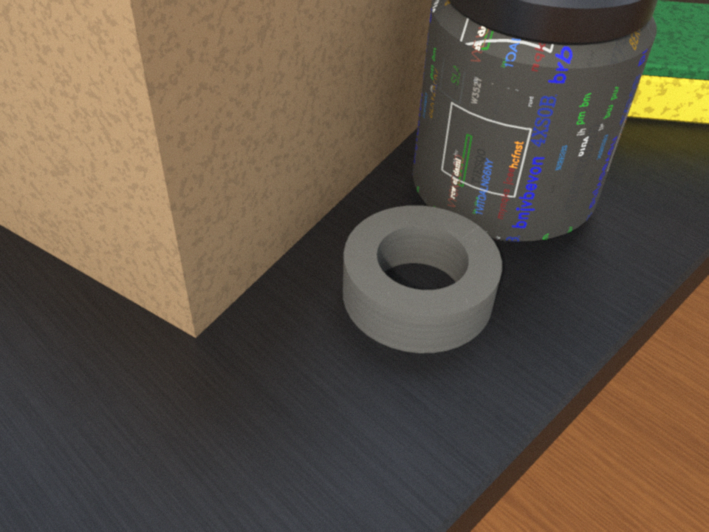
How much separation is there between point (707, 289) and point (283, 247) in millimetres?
1227

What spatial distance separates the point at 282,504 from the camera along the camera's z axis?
204 millimetres

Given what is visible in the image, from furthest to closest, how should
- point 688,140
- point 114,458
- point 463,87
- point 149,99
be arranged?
1. point 688,140
2. point 463,87
3. point 114,458
4. point 149,99

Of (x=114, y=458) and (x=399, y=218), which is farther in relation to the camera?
(x=399, y=218)

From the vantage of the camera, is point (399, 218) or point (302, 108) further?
point (399, 218)

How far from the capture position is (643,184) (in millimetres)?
314

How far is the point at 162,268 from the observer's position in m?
0.229

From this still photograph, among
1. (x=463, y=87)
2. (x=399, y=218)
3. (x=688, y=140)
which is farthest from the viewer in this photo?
(x=688, y=140)

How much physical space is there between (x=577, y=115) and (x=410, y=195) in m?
0.085

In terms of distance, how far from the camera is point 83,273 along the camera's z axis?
0.265m

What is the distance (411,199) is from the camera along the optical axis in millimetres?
301

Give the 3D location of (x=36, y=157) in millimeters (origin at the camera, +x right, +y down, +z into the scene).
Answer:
(-102, -35, 231)

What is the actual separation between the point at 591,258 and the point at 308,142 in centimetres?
11.9

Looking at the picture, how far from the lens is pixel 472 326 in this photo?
0.795 ft

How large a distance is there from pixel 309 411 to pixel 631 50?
0.506 feet

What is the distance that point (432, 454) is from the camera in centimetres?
21.7

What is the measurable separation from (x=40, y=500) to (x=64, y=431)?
0.073ft

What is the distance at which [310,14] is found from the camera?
22.5cm

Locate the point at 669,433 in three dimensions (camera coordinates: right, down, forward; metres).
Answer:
(0.475, 0.253, 1.085)

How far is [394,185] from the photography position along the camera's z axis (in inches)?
12.12

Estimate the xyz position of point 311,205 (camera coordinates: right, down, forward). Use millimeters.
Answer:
(-17, -23, 279)
